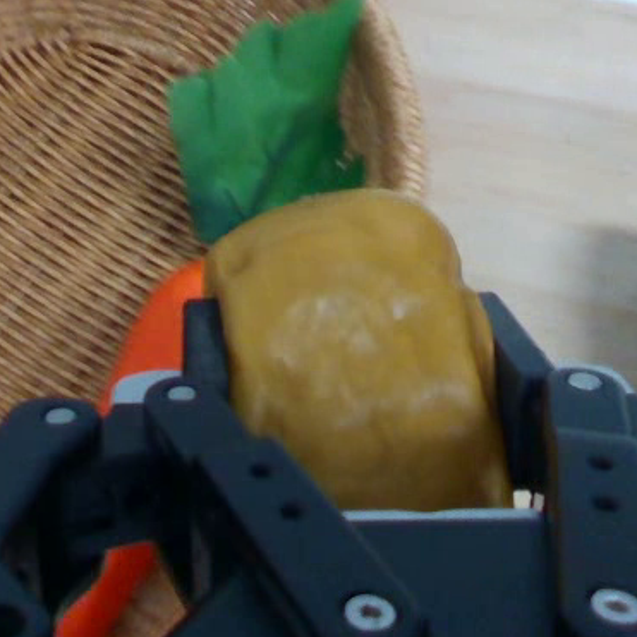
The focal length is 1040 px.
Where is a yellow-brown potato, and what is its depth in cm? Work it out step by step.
Pixel: (354, 323)
Endpoints: (231, 389), (490, 333)
Apparent size = √((490 − 231)² + (389 − 333)²) = 265 px
Physical size ≈ 4.2 cm
Distance = focal length × physical size / apparent size = 1040 × 4.2 / 265 = 16.5 cm
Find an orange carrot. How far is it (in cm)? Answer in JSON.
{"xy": [151, 345], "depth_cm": 31.6}
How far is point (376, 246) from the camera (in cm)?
17.4
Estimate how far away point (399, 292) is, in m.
0.17
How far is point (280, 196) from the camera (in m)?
0.34
